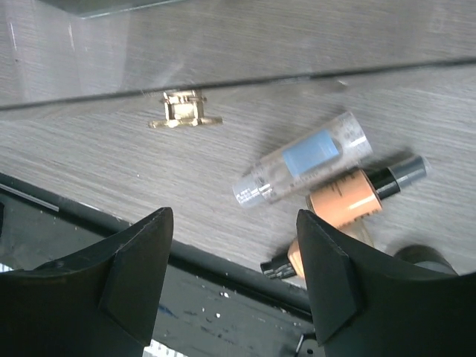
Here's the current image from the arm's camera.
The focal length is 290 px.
From the camera's view, does putting your hand on the right side of the bottle near [300, 169] and pushing move the bottle near [300, 169] toward the jar near [424, 256]? No
Compared with the tube near [357, 195], does the jar near [424, 256] have more room between it and the photo's bottom edge? No
To pan the camera from the bottle near [300, 169] toward the jar near [424, 256], which way should it not turn, left or right? Left
Which side edge of the image, left or right, would the tube near [357, 195] reach first if pushed sideways along the shortest route out? Right
When handing tools across in bottom-to-top image order, which of the bottle near [300, 169] or the jar near [424, 256] passes over last? The bottle
